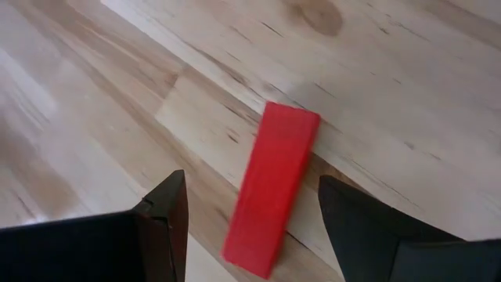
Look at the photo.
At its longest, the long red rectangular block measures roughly 3in.
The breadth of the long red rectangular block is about 1in.
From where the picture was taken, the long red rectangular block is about 5in away.
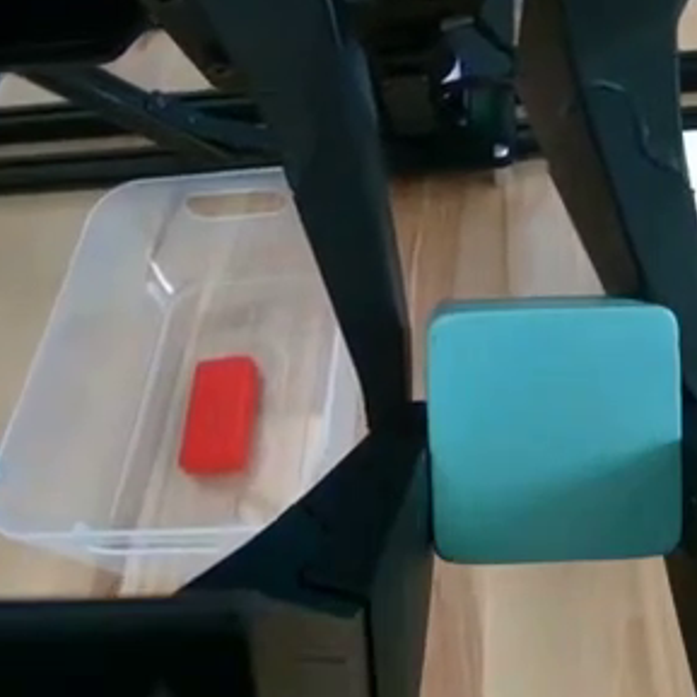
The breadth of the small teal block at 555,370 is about 1in.
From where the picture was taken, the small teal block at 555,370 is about 4in away.
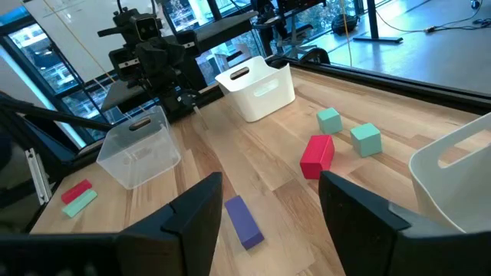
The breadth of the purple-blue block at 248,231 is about 1in.
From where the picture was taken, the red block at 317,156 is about 13in away.
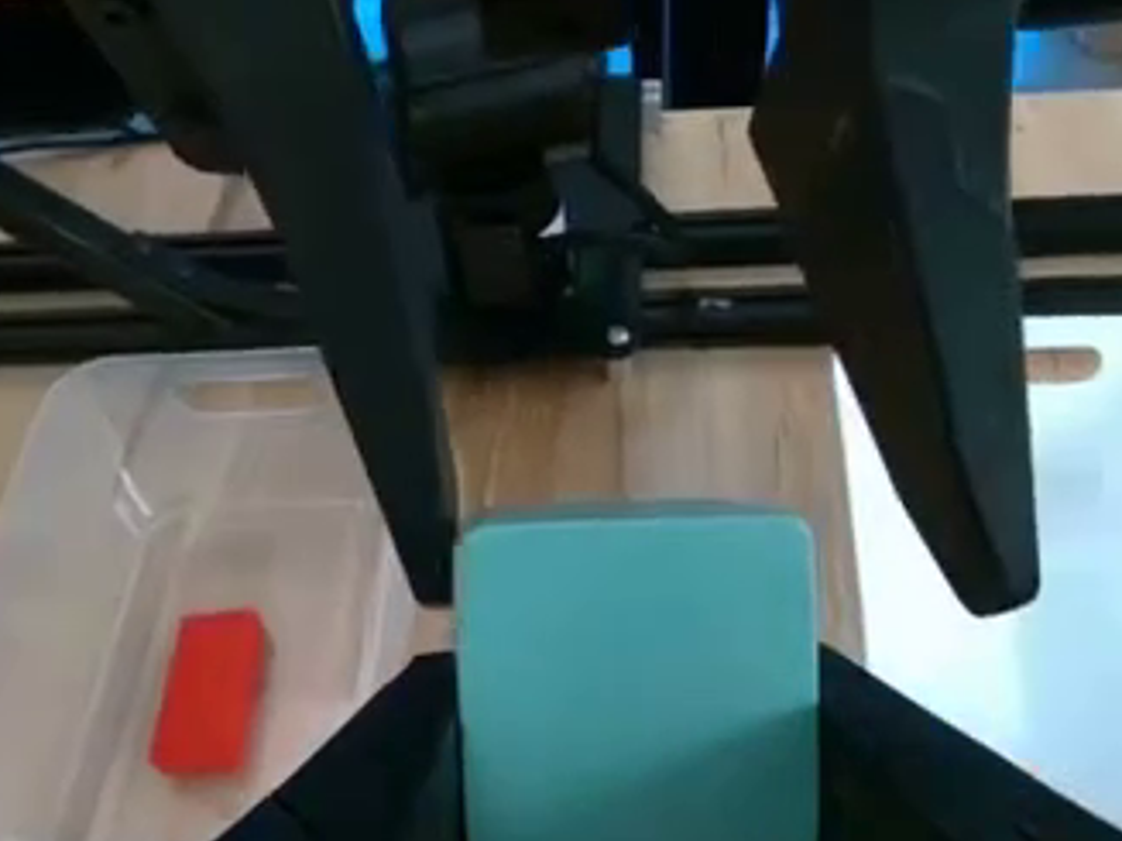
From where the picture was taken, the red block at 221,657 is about 16in away.
